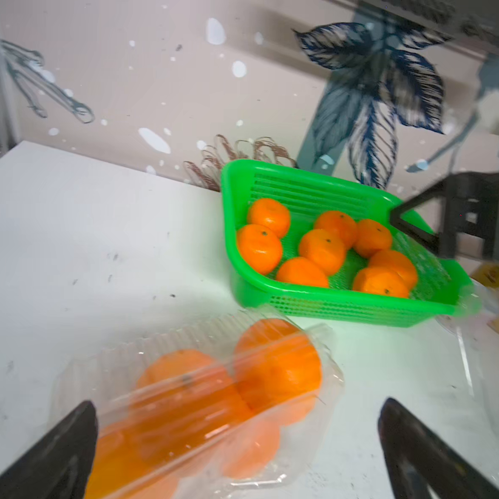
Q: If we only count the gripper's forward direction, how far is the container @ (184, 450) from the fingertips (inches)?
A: ~1.1 inches
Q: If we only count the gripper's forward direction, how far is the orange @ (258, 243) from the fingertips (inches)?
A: ~12.1 inches
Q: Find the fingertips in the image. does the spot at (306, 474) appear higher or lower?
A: lower
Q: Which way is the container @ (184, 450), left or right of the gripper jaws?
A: left
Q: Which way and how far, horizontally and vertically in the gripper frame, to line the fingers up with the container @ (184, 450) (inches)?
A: 1.1 inches to the left, 2.7 inches down
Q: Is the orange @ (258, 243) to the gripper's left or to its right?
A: right
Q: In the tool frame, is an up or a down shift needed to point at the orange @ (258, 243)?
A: down
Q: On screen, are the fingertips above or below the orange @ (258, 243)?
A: below
